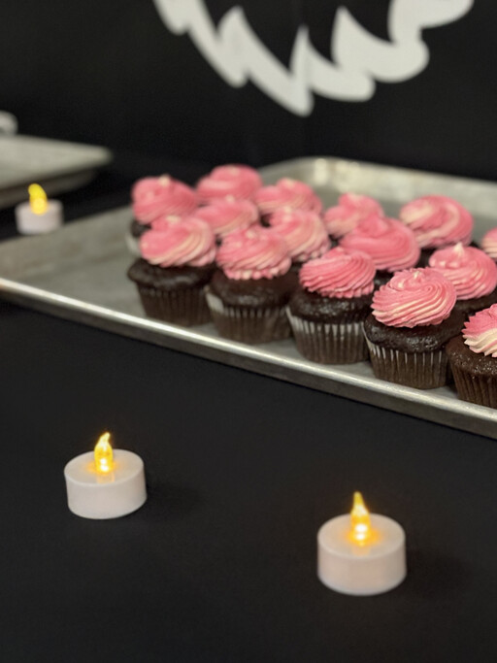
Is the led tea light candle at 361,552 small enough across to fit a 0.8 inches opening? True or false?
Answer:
false
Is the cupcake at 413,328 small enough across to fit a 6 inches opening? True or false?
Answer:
true
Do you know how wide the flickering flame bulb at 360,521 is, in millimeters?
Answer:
roughly 9 millimeters
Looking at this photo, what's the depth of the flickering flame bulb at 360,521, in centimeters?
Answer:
roughly 76.9 centimeters
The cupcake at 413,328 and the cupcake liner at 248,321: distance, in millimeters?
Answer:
roughly 128 millimeters
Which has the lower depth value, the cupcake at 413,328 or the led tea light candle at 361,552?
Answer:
the led tea light candle
